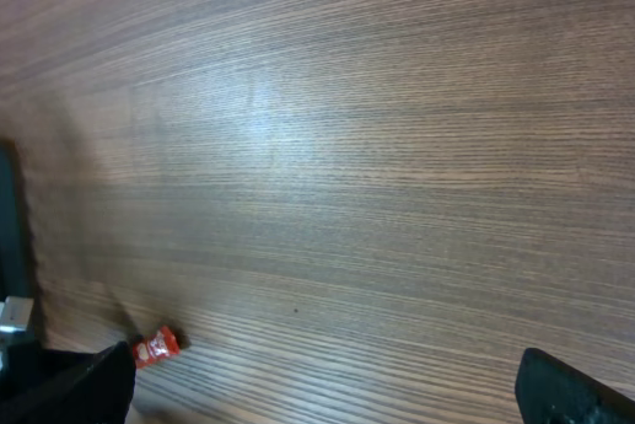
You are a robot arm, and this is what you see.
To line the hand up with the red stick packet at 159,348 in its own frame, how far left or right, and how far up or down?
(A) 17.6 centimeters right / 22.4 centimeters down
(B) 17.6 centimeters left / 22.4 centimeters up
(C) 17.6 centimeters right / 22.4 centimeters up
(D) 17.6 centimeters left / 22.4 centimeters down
D
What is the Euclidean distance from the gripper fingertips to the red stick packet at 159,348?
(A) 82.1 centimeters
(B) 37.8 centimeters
B
